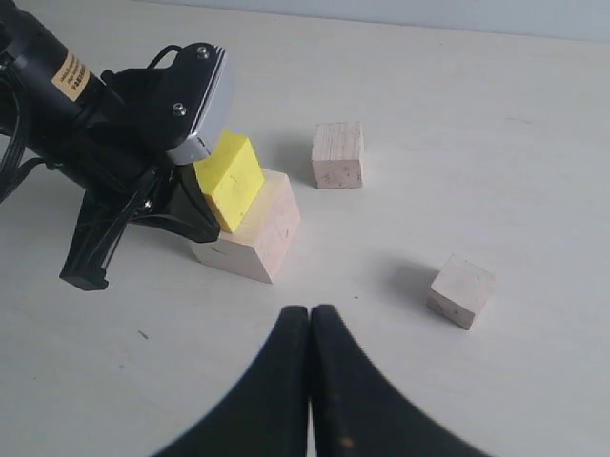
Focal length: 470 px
Q: To get the yellow cube near [230, 176] sliding toward the smallest cube near [462, 288], which side of it do I hit, right or left, camera view?
A: left
Q: To touch the smallest cube near [462, 288] and then the yellow cube near [230, 176], should the gripper travel to the left or right?
A: left
